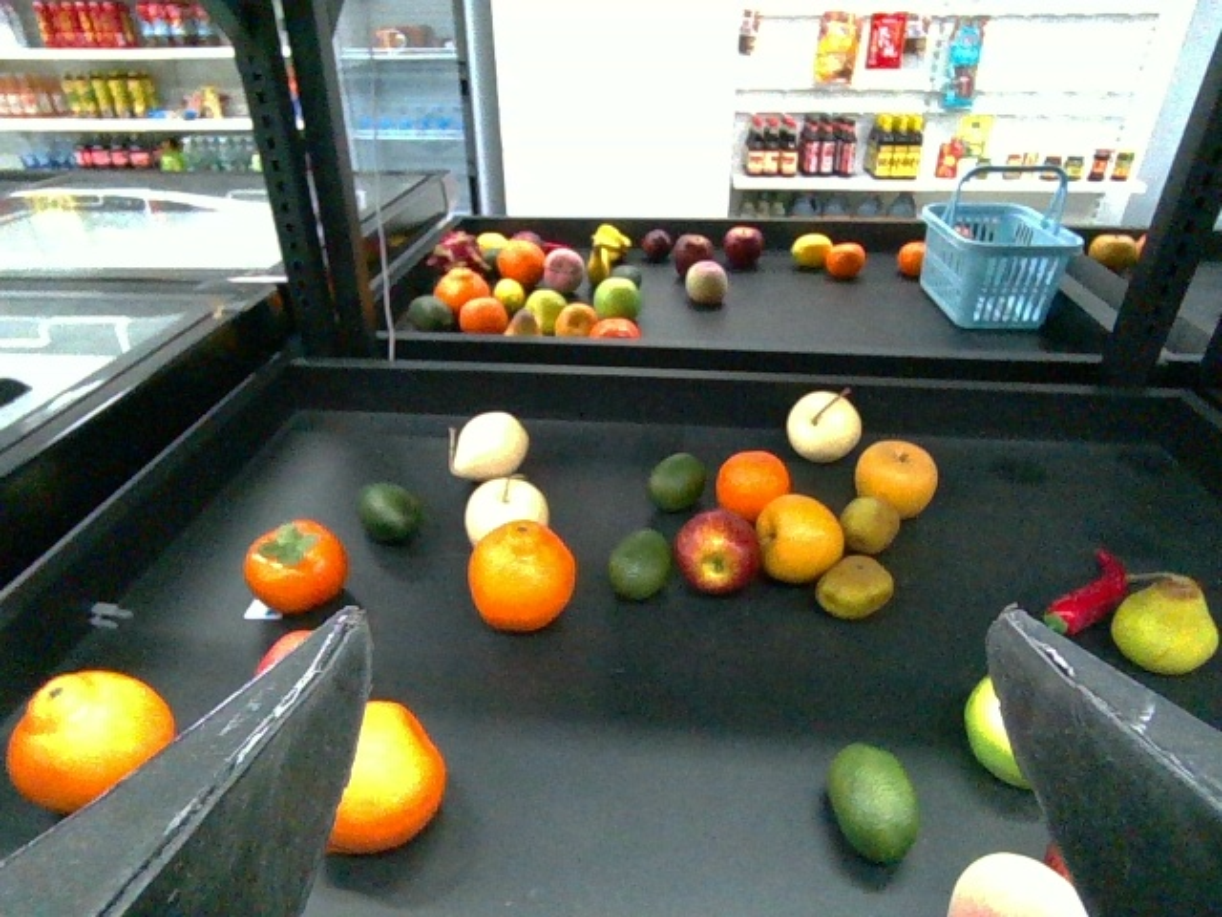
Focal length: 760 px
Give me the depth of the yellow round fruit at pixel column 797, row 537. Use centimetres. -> 71.6 centimetres
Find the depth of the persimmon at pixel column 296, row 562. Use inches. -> 26.6 inches
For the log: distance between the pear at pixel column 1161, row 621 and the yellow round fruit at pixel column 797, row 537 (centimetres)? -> 30.2 centimetres
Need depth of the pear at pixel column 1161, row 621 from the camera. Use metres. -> 0.623 metres
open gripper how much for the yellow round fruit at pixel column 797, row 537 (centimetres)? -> 8.0 centimetres
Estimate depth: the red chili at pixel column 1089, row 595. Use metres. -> 0.692 metres
